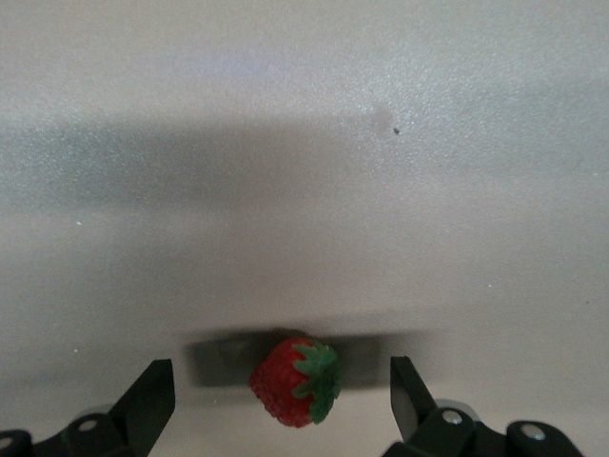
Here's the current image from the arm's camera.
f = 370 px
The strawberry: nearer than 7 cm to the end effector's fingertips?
Yes

